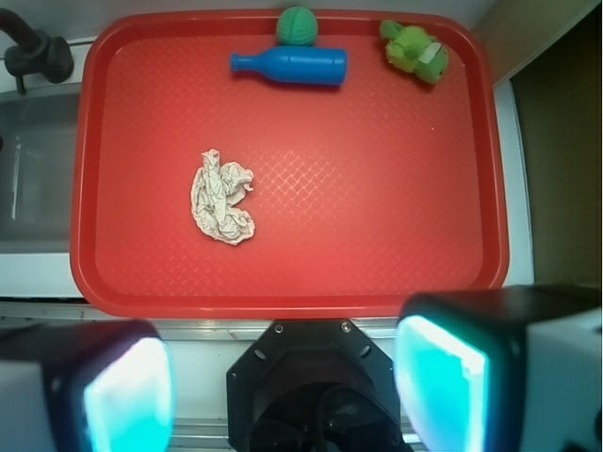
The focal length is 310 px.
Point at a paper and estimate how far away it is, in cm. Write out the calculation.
Pixel: (223, 198)
Edge pixels: (221, 165), (223, 241)
Size in pixels = √((223 − 221)² + (241 − 165)²) = 76 px
Actual size ≈ 7.3 cm
Depth = focal length × actual size ÷ size in pixels = 310 × 7.3 ÷ 76 = 29.8 cm
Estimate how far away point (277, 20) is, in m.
0.30
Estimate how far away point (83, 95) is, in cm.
29.4
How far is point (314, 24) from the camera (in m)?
0.29
